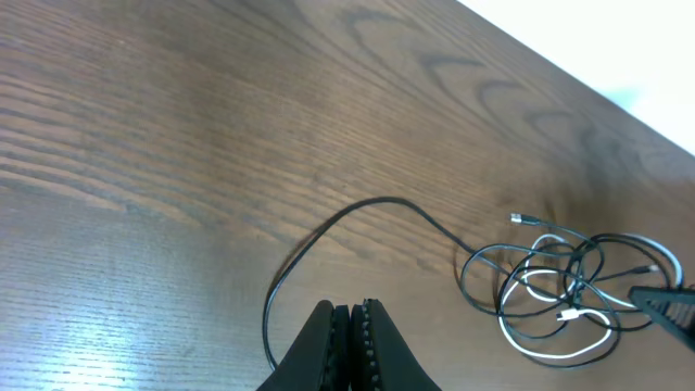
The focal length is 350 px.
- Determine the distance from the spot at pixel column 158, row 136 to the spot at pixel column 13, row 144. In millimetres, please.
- 95 millimetres.
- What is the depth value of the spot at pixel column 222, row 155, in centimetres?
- 32.5 centimetres.
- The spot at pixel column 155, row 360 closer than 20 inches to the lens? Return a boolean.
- True
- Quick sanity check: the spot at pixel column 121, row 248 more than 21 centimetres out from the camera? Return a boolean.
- True
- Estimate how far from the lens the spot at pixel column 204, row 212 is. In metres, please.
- 0.317 metres.
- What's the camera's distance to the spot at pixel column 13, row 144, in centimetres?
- 25.9 centimetres.
